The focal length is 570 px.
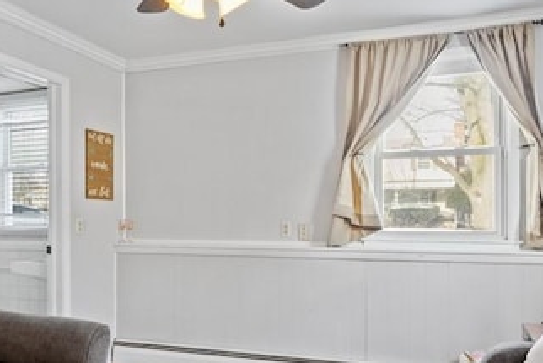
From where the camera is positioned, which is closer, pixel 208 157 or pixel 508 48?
pixel 508 48

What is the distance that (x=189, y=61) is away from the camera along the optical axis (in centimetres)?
455

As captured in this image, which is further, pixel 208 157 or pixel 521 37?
pixel 208 157

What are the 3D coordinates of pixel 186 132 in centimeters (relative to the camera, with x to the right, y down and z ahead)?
(-68, -38, 455)

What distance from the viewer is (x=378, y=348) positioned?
3860 millimetres

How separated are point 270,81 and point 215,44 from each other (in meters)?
0.49

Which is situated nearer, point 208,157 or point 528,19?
point 528,19

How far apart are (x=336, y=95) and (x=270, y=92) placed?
1.62 ft

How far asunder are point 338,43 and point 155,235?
2.00m

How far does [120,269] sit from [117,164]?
850 mm

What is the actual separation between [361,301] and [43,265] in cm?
247

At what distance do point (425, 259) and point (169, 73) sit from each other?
2.43m

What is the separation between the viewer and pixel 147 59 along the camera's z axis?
463 centimetres

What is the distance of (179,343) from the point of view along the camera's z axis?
432 centimetres

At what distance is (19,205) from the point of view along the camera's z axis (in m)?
4.76

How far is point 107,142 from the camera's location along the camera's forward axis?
14.5ft

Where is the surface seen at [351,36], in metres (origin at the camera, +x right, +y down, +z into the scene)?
(0.54, -0.98, 4.13)

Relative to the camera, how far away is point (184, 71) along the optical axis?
4.59 metres

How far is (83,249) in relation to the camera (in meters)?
4.09

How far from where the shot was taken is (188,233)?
446cm

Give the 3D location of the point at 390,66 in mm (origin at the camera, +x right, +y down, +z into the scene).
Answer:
(780, -748, 4003)
